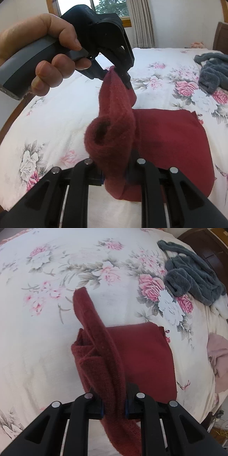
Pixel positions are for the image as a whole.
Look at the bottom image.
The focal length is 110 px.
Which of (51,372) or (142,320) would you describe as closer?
(51,372)

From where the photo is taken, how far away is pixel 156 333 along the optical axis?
34.9cm

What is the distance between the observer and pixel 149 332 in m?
0.343

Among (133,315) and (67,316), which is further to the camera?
(133,315)

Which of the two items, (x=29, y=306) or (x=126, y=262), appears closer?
(x=29, y=306)

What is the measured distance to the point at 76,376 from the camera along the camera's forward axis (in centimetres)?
27.4

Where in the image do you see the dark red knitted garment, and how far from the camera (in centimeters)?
(140, 354), 32.2 centimeters

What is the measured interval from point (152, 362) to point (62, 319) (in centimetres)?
31.1

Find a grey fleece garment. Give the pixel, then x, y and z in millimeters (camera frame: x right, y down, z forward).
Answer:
(193,279), at (405, -331, 372)

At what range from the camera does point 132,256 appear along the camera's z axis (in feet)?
1.302

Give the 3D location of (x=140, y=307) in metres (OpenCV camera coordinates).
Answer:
(0.093, -0.120, 0.358)

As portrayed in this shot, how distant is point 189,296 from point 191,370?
38.8 centimetres

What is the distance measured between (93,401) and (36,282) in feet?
1.440

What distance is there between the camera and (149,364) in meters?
0.322

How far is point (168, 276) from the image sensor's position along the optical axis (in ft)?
1.295

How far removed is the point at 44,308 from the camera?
28.4cm

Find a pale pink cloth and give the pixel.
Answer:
(223,357)

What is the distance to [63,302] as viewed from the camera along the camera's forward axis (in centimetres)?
30.3

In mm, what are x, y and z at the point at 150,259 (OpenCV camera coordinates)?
(192, -438, 422)

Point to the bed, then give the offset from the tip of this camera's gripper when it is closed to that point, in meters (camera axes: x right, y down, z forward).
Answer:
(26, 333), offset (-0.271, -0.072, 0.126)

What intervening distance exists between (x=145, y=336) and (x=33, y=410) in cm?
42.9
